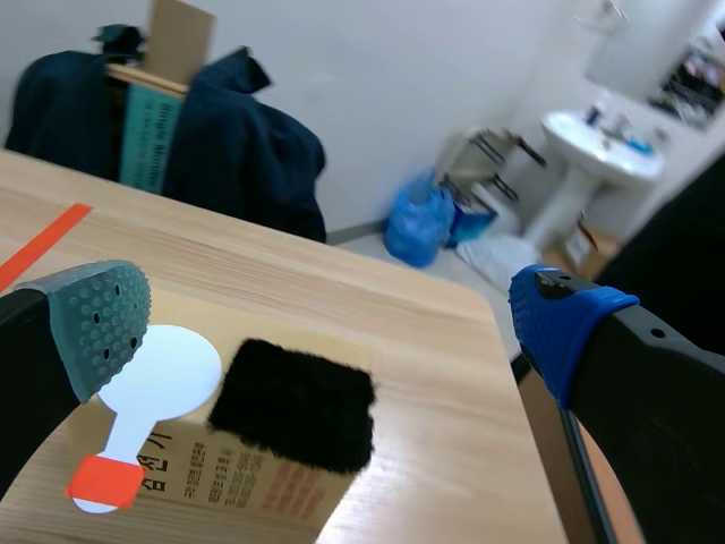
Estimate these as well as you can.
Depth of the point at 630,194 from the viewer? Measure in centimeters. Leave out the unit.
207.5
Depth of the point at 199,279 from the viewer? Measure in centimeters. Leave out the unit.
47.5
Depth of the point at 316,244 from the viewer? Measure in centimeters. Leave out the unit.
59.8
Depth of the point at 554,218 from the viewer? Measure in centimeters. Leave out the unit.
222.1
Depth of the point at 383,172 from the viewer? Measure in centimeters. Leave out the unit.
184.1
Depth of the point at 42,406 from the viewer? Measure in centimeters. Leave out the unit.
8.0
